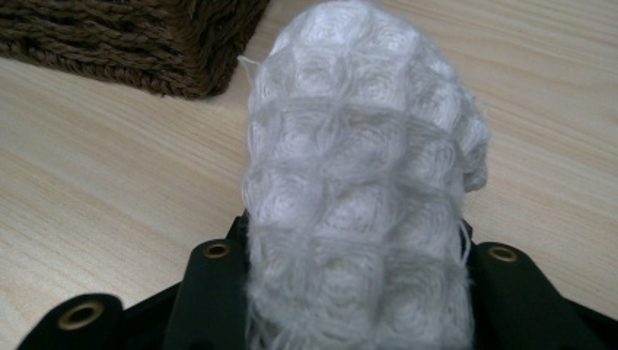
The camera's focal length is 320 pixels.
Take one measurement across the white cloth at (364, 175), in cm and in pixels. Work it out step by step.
Real span ≈ 6.1 cm
Endpoints: (247, 175), (487, 175)
Span in the image = 487 - 247 = 240 px
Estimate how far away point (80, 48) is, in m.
0.132
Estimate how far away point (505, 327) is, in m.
0.055
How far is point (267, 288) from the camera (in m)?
0.062
